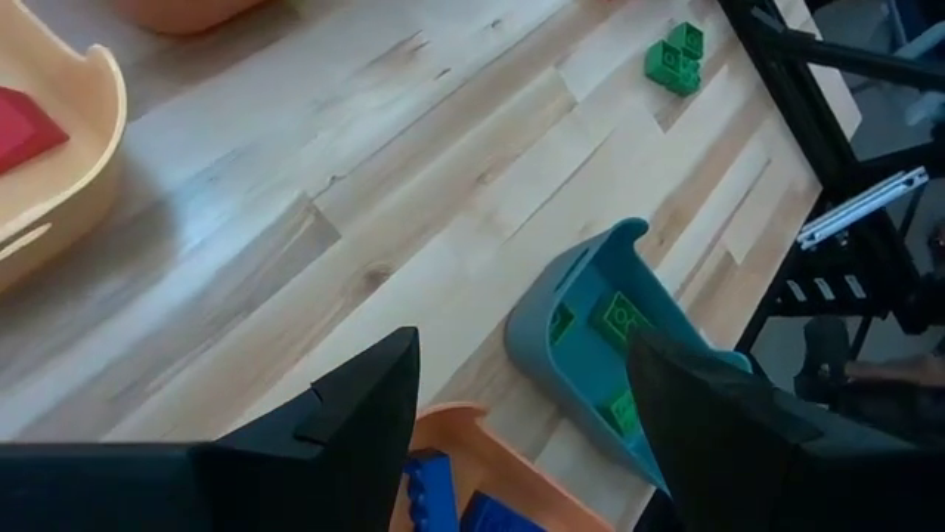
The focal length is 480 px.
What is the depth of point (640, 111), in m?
0.499
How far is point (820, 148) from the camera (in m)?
0.643
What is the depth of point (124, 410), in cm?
26.5
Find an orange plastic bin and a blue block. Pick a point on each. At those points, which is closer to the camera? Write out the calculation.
Orange plastic bin: at (493, 472), depth ≈ 34.5 cm
Blue block: at (431, 494), depth ≈ 30.2 cm
Depths: 30.2 < 34.5
Closer to the camera: blue block
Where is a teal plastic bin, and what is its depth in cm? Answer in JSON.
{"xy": [595, 294], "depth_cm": 42.9}
